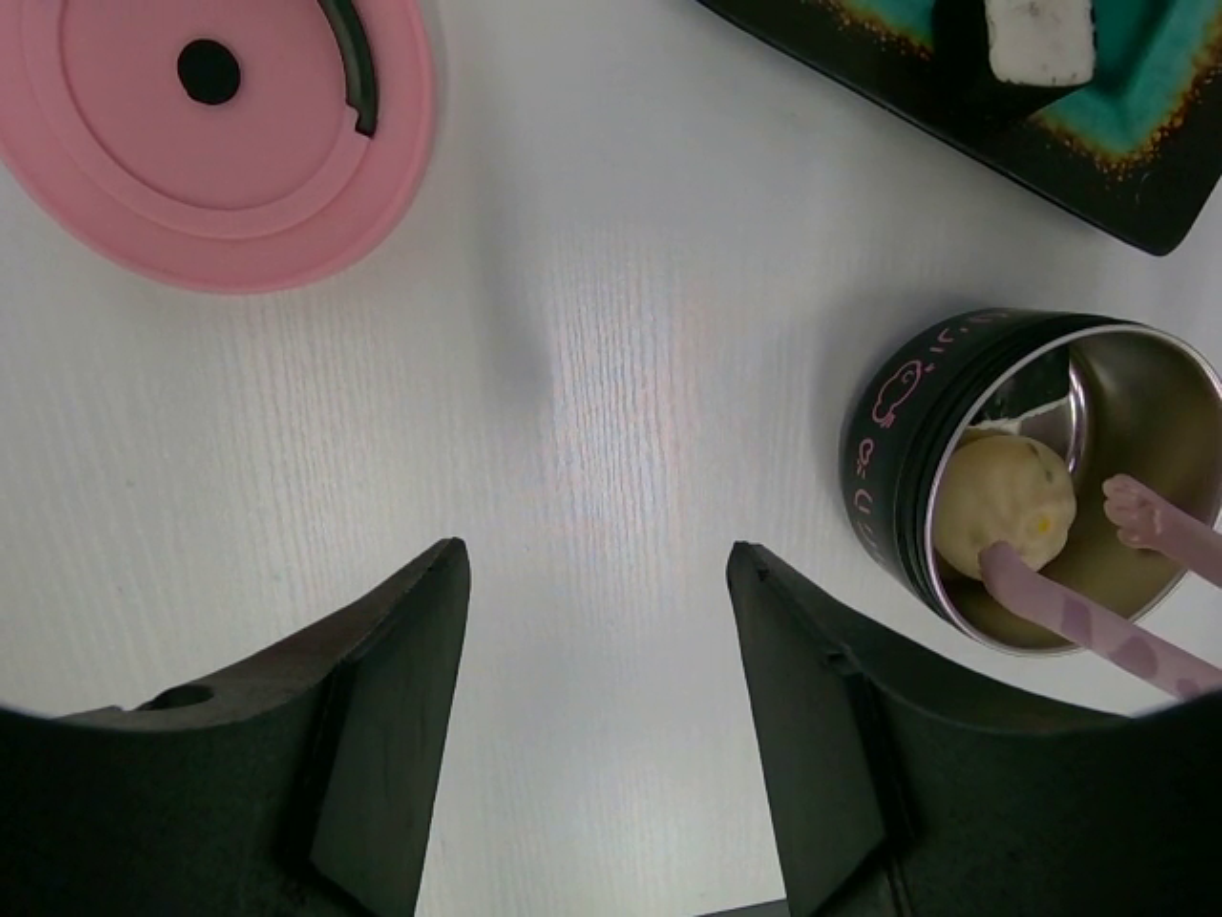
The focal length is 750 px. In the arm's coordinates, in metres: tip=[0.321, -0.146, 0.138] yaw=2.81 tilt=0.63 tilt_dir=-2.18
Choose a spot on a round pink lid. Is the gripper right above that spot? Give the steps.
Round pink lid: pixel (209, 134)
Going straight down, the gripper lands at: (537, 427)
Gap right in the image ~ -0.095 m
Gap up in the image ~ 0.093 m
Image right, in the arm's axes = (cos(yaw), sin(yaw)) = (cos(2.81), sin(2.81)) = (-0.946, 0.326)
Image up, in the arm's axes = (-sin(yaw), cos(yaw)) = (-0.326, -0.946)
Move = gap right * image right + gap up * image up = -0.095 * (-0.946, 0.326) + 0.093 * (-0.326, -0.946) = (0.060, -0.119) m
Target = tip + move = (0.321, -0.146) + (0.060, -0.119) = (0.381, -0.265) m
Distance to move = sqrt(0.060**2 + (-0.119)**2) = 0.133 m
Lined up (within 0.02 m)? 0.133 >= 0.02, so no
